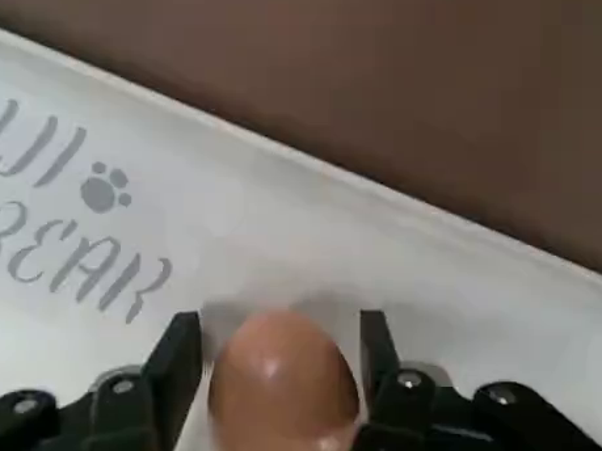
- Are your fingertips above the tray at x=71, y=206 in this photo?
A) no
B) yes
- A
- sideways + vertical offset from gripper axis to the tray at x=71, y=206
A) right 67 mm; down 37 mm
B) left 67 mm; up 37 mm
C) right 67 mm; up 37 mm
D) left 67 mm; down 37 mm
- B
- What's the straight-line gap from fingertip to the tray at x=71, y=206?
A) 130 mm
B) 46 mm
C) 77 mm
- C
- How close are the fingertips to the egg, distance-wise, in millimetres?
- 29 mm
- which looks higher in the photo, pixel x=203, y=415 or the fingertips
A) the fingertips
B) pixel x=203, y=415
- A
